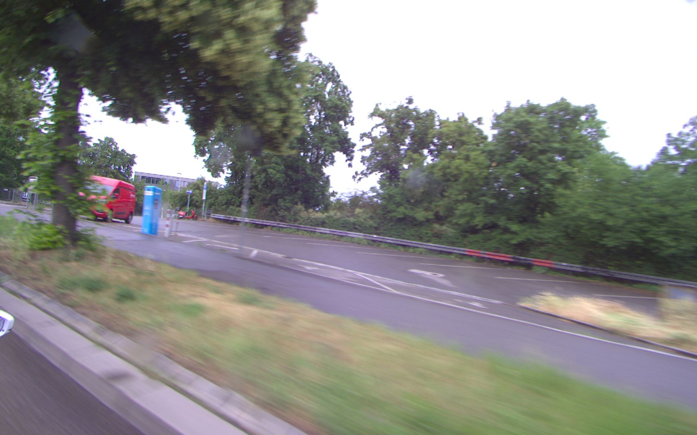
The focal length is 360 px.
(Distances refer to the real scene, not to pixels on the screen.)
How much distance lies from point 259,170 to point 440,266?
54.4 feet

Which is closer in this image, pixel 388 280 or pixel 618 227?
pixel 388 280

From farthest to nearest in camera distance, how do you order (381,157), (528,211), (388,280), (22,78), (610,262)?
(381,157) → (528,211) → (610,262) → (388,280) → (22,78)

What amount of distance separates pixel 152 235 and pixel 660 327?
48.7 ft

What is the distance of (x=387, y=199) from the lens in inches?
921

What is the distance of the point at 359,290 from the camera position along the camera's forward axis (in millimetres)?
7603

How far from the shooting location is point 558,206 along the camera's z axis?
20.5 meters

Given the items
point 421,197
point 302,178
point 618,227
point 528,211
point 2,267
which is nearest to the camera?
point 2,267

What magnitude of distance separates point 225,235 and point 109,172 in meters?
46.7

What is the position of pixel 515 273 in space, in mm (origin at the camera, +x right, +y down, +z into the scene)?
(8155, 2193, 17642)

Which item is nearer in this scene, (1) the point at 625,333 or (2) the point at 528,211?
(1) the point at 625,333

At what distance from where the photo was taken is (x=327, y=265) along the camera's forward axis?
574 inches

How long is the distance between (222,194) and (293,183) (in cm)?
879

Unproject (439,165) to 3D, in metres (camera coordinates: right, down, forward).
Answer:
(5.65, -3.80, 22.70)

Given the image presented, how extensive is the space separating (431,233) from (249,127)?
16.0 meters

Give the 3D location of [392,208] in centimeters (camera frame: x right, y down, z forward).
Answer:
(280, -115, 2340)

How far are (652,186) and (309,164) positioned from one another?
24255 mm

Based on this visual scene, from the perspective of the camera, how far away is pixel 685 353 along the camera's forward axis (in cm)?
611

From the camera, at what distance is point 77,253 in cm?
643

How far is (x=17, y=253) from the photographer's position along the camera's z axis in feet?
19.7

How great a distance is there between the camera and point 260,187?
29484 mm

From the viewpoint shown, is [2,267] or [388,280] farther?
[388,280]

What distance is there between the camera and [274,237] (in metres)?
23.5
